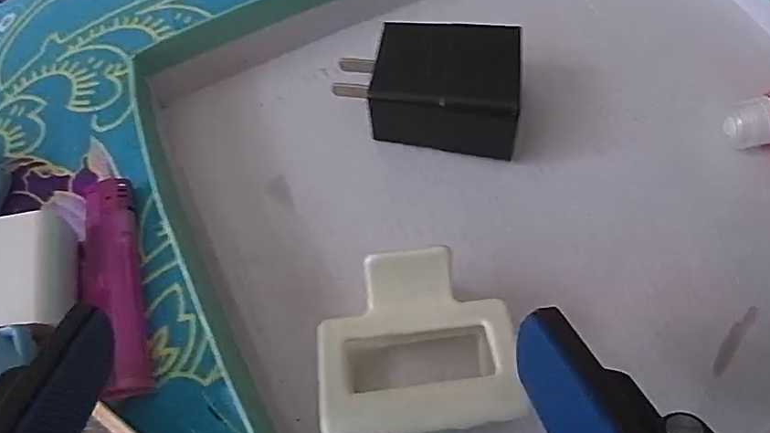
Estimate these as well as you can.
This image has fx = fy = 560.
- the black charger near (445, 84) width across: 0.04 meters
- the black charger near (445, 84) to the white block near (18, 261) straight line: 0.15 meters
